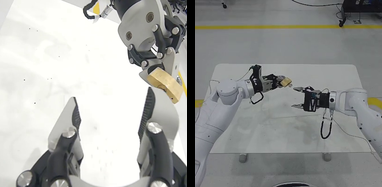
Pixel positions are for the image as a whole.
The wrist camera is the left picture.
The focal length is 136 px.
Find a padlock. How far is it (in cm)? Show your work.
Pixel: (166, 84)
Opposite edges: (150, 72), (181, 96)
Apparent size = sqrt((181 - 150)^2 + (96 - 72)^2) = 39 px
True size ≈ 4.7 cm
Depth = focal length * true size / apparent size = 136 * 4.7 / 39 = 16.4 cm
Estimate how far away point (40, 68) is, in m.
0.36
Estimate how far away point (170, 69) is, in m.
0.17
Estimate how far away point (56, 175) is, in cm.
6.2
